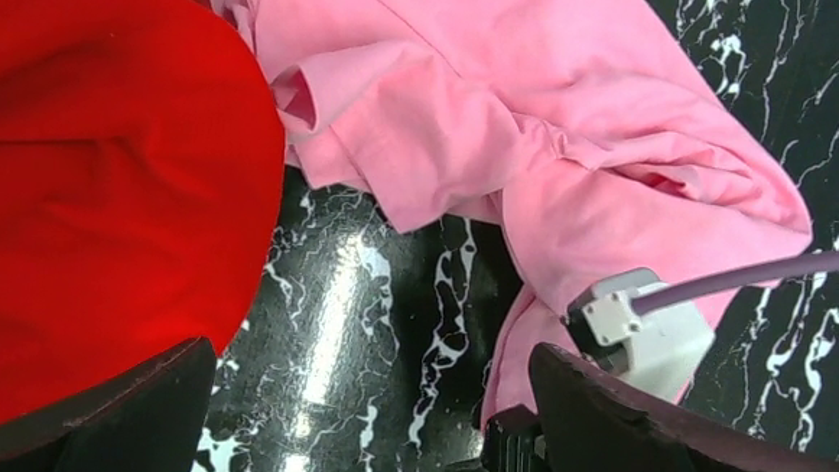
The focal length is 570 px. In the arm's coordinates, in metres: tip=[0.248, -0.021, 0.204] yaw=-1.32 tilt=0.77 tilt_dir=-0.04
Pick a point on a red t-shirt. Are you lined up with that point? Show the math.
Red t-shirt: at (59, 188)
Where the gripper would land, going straight down: (288, 267)
Gap right in the picture ≈ -0.094 m
Gap up in the picture ≈ 0.044 m
Picture right, in the arm's axes = (cos(yaw), sin(yaw)) = (cos(-1.32), sin(-1.32)) = (0.248, -0.969)
Picture up, in the arm's axes = (-sin(yaw), cos(yaw)) = (0.969, 0.248)
Move = gap right × picture right + gap up × picture up = -0.094 × (0.248, -0.969) + 0.044 × (0.969, 0.248) = (0.019, 0.102) m
Target = tip + move = (0.248, -0.021) + (0.019, 0.102) = (0.267, 0.081) m
Distance to move = √(0.019² + 0.102²) = 0.104 m
Lined up (within 0.02 m)? 0.104 ≥ 0.02, so no
